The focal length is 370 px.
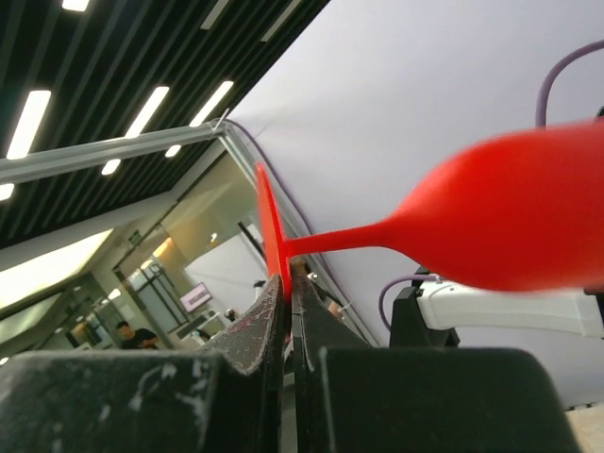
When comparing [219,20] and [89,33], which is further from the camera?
[219,20]

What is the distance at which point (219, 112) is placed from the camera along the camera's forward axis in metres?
3.851

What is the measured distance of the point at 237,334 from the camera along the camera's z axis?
8.6 cm

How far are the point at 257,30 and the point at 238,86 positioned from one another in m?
0.705

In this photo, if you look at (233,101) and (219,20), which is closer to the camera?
(219,20)

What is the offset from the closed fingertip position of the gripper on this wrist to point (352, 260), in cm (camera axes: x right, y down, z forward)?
(12.8, 5.5, 76.5)

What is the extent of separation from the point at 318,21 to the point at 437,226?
740 millimetres

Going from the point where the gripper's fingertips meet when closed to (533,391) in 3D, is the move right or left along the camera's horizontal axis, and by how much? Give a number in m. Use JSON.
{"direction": "right", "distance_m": 0.024}

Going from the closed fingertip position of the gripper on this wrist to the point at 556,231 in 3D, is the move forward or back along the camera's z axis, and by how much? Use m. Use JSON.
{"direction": "back", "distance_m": 0.020}

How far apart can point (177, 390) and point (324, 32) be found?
837mm

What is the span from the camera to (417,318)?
46.1 cm

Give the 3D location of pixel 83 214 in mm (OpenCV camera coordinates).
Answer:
(-2374, -162, 3986)

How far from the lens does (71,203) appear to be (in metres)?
3.593

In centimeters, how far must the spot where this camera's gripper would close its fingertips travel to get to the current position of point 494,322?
34.8

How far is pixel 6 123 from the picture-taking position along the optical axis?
2.153 m

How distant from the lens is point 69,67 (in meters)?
2.124

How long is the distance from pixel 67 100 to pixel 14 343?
3.771 m

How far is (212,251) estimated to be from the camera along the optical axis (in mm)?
3946

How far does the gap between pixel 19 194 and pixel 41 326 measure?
248.2 cm

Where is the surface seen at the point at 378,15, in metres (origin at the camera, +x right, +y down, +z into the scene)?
(0.145, -0.403, 0.690)

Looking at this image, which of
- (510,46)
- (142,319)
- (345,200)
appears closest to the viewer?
(510,46)

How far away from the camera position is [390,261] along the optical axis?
864 millimetres

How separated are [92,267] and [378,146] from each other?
5.073m

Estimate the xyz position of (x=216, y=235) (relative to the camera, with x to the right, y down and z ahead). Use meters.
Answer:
(-0.997, 0.069, 4.326)

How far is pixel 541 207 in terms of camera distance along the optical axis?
13.0 cm

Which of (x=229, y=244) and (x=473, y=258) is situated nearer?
(x=473, y=258)

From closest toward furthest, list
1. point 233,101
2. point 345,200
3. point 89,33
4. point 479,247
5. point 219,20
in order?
point 479,247
point 345,200
point 89,33
point 219,20
point 233,101
